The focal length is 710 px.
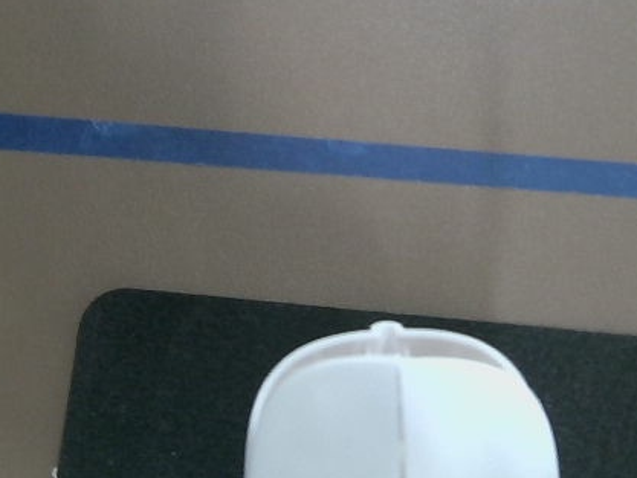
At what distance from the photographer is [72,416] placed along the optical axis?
184mm

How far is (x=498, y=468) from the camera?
0.143 meters

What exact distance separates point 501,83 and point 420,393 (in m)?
0.100

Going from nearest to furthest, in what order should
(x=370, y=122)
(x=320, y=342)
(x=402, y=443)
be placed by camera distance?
(x=402, y=443)
(x=320, y=342)
(x=370, y=122)

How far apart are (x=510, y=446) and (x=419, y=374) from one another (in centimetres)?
2.7

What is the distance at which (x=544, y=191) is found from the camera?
0.195 metres

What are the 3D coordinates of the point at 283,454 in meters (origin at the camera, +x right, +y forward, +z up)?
(-0.007, 0.143, -0.042)

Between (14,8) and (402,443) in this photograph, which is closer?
(402,443)

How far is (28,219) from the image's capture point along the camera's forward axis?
0.617ft

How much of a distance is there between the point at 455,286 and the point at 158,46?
4.10 inches

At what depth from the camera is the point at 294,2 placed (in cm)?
19.5

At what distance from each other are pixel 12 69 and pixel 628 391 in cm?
18.7

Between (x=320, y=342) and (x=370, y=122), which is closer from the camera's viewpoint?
(x=320, y=342)

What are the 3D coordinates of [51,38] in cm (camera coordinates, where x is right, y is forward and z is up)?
(-7.2, 19.1, 5.4)

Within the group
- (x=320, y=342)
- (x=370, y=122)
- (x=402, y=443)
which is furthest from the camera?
(x=370, y=122)

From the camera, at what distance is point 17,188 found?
0.618ft

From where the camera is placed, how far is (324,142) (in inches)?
7.59

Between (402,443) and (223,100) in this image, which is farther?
(223,100)

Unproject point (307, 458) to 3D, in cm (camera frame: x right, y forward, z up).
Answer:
(-0.2, 14.1, -4.3)

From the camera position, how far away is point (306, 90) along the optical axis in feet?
0.635

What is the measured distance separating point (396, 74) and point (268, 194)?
49 millimetres

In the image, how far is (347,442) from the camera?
138mm
